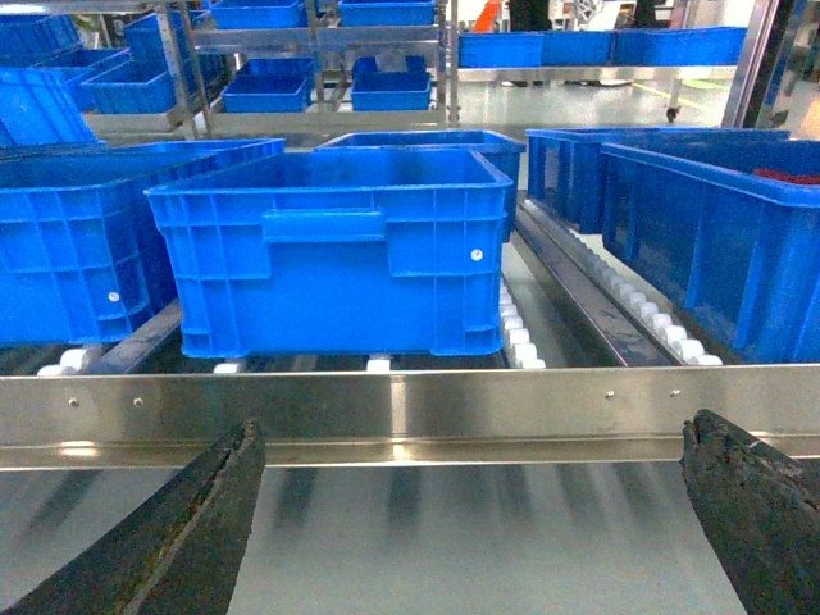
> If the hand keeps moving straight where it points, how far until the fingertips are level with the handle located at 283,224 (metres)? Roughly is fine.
0.33 metres
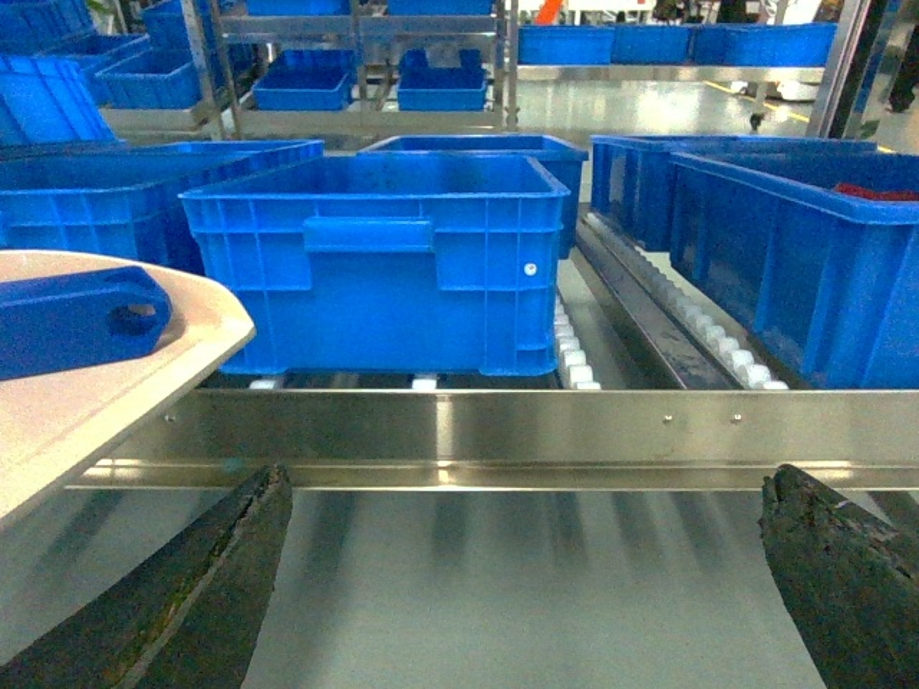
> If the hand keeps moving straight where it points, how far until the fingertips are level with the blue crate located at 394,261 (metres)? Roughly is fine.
0.37 metres
